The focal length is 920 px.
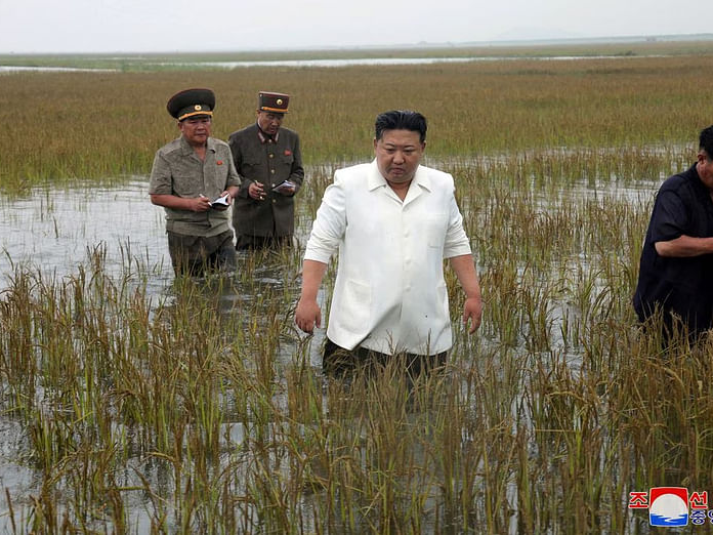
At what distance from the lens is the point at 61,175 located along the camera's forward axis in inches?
516

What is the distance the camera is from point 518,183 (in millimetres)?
11300

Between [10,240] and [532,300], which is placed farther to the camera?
[10,240]

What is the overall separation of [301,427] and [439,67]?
56.1 m

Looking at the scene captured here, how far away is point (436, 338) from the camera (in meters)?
4.03

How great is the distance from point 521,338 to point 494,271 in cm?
90

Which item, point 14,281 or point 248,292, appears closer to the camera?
point 14,281

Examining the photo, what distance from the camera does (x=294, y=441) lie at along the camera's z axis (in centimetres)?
367

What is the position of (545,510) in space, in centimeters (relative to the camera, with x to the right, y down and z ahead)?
(67, 87, 327)

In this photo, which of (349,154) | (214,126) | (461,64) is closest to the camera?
(349,154)

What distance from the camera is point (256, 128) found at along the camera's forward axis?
24.0 ft

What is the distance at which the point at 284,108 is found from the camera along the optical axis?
7.18m

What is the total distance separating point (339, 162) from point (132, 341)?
30.0ft

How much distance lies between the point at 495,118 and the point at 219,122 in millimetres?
5659

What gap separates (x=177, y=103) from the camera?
6.17 metres

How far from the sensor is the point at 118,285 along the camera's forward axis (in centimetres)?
737

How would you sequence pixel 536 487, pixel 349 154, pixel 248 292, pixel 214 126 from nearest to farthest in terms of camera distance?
pixel 536 487
pixel 248 292
pixel 349 154
pixel 214 126

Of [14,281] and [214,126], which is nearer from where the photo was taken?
[14,281]

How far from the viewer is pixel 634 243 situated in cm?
718

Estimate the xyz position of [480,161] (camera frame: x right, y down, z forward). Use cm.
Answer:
(188, -160, 1389)

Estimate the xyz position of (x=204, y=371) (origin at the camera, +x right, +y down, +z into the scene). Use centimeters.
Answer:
(-71, 49, 433)

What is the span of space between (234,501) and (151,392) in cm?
126

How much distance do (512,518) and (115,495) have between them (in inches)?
56.5
